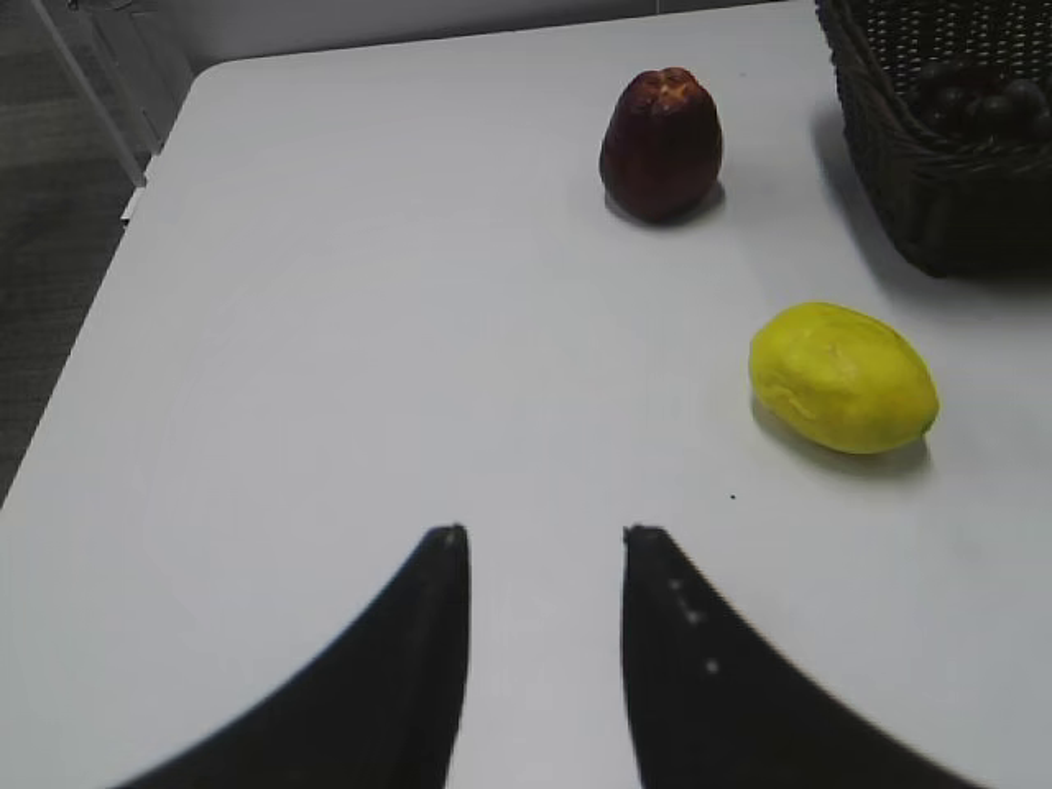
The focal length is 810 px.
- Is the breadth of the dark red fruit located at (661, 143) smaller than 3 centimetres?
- No.
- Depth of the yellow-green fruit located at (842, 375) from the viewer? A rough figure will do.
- About 33 centimetres.
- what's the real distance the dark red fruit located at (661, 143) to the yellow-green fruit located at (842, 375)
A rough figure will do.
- About 17 centimetres.
